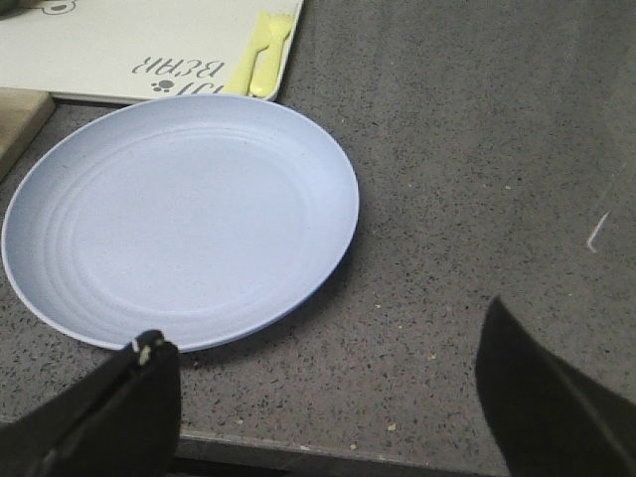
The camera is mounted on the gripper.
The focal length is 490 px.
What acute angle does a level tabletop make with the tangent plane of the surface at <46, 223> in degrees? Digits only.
39
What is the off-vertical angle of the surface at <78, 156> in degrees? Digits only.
37
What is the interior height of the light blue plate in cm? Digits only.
2.5
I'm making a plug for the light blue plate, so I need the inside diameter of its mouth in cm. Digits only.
22.1
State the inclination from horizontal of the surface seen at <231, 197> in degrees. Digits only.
0
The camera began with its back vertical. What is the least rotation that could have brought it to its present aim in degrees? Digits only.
51
